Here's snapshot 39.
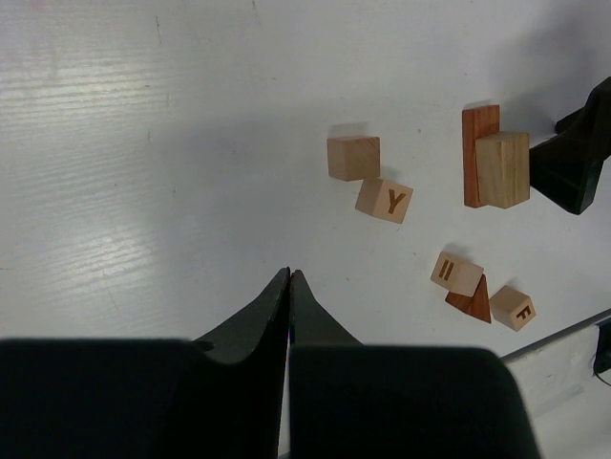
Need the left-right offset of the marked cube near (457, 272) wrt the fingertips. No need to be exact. Maybe 15 cm to the right.
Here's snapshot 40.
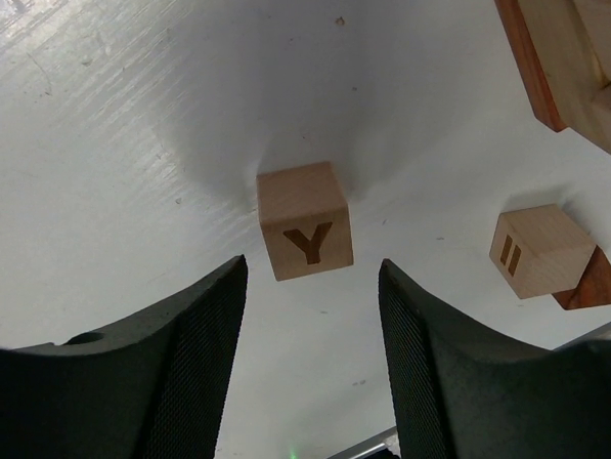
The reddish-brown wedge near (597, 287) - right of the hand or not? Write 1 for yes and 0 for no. 1
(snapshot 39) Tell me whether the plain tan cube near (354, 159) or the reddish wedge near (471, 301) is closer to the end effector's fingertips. The nearer one: the plain tan cube.
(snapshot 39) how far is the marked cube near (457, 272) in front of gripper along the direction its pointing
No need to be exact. The marked cube near (457, 272): 11 cm.
